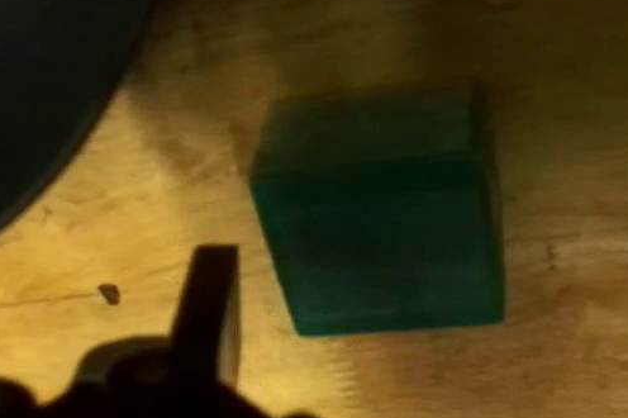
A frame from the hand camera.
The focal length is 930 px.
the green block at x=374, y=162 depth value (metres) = 0.15
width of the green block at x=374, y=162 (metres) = 0.04
